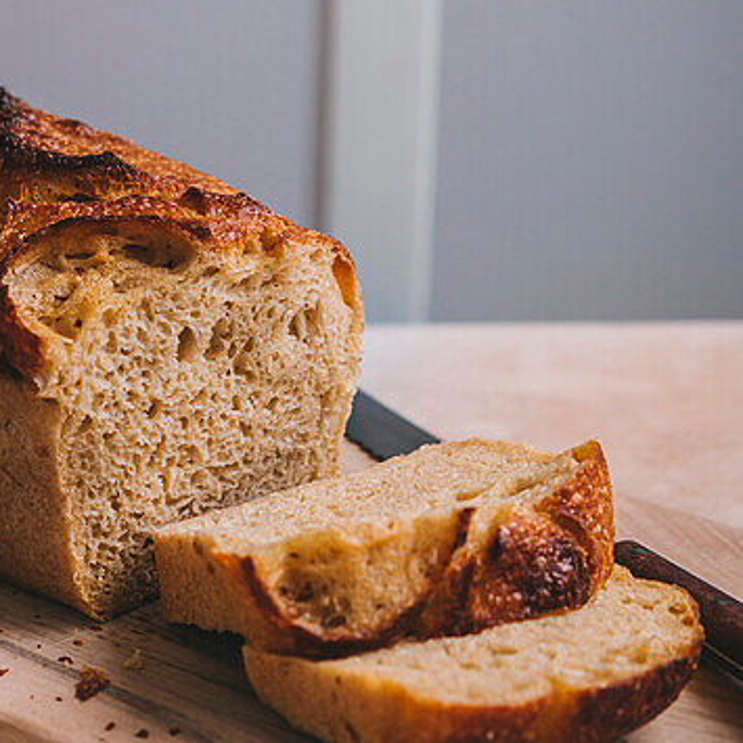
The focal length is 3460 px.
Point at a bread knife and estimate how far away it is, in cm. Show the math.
Position in the image: (631, 553)
Opposite edges: (350, 411), (741, 633)
Size in the image = √((741 - 350)² + (633 - 411)²) = 450 px
Actual size ≈ 13.0 cm
Depth = focal length · actual size / size in the image = 3460 · 13.0 / 450 = 100.0 cm
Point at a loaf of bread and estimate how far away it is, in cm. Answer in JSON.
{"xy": [38, 338], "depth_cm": 97.2}
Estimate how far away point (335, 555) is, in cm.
93.2
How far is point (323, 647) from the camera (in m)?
0.923
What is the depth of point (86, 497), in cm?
99.0
